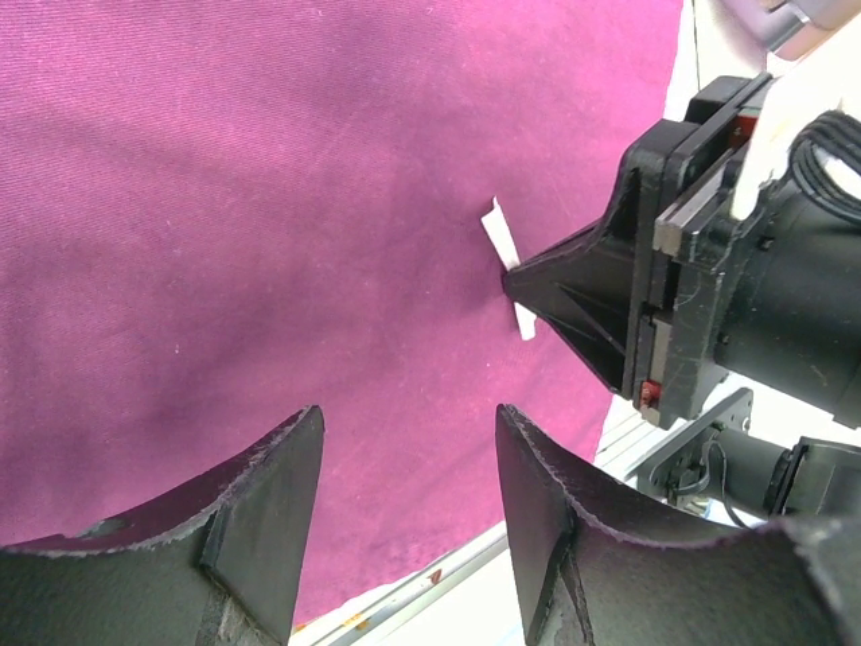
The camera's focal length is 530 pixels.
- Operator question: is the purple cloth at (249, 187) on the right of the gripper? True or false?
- false
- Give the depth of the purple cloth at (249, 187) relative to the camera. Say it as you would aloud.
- six inches
